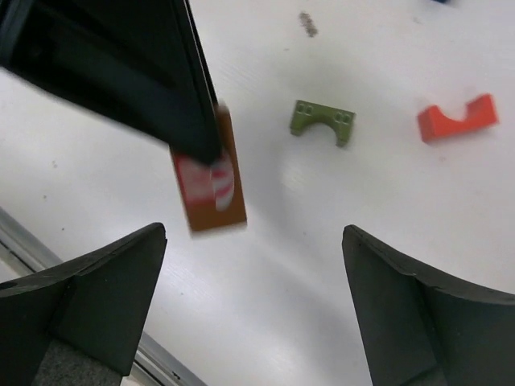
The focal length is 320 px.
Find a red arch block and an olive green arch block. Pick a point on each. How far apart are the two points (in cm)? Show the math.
Red arch block: pixel (459, 129), depth ~ 29.5 cm
Olive green arch block: pixel (323, 121), depth ~ 32.9 cm
Offset across the image ~ 12.3 cm
Depth offset = 32.9 - 29.5 = 3.4 cm
Distance = sqrt(offset across the image**2 + depth offset**2) = sqrt(12.3**2 + 3.4**2) = 12.8 cm
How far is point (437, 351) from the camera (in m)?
0.067
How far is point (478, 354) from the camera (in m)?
0.058
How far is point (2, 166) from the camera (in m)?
0.385
